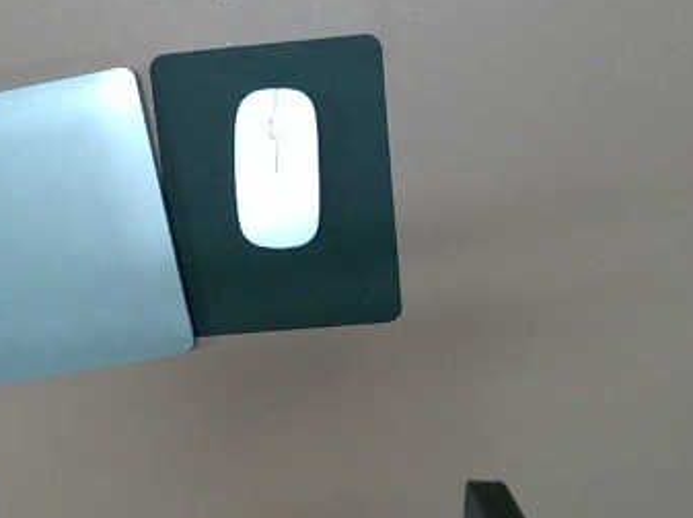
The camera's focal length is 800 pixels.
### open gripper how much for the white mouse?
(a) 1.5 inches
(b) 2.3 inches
b

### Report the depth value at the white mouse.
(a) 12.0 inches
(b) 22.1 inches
b

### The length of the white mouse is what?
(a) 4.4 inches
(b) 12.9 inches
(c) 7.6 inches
a

